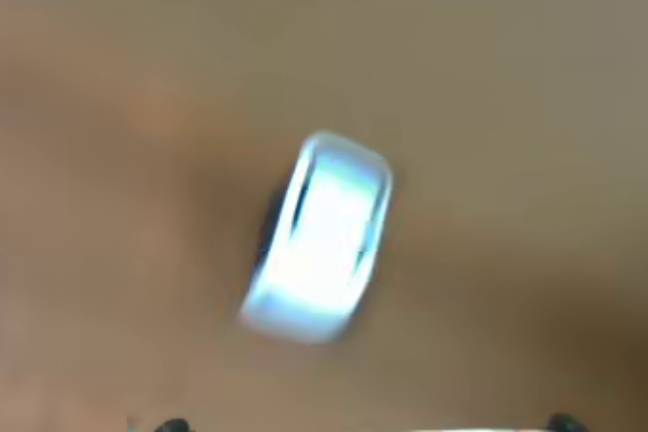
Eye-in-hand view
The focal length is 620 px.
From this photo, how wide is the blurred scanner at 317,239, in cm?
9.9cm
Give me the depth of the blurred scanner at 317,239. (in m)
0.524m
